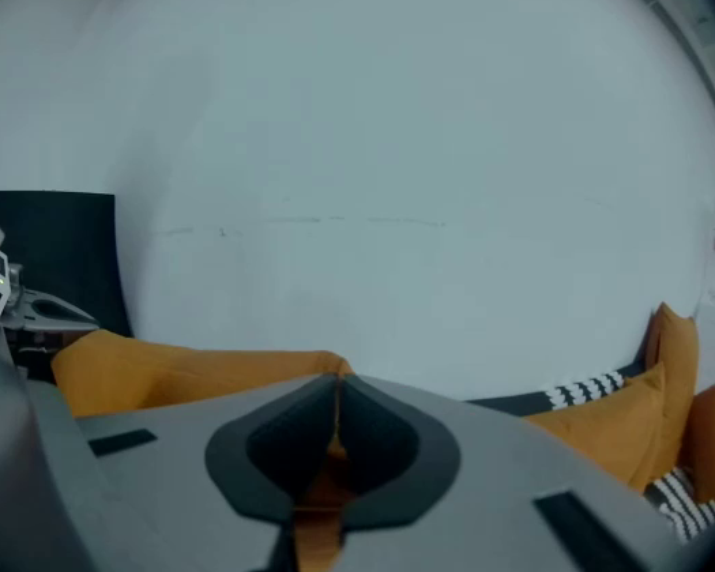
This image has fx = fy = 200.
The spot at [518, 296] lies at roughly 0.288 meters from the camera.
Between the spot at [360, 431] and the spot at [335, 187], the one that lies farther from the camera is the spot at [335, 187].
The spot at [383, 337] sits 0.304 meters from the camera.
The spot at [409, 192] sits 0.258 meters from the camera.
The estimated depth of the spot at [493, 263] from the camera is 0.277 meters.
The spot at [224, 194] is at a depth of 0.257 meters.
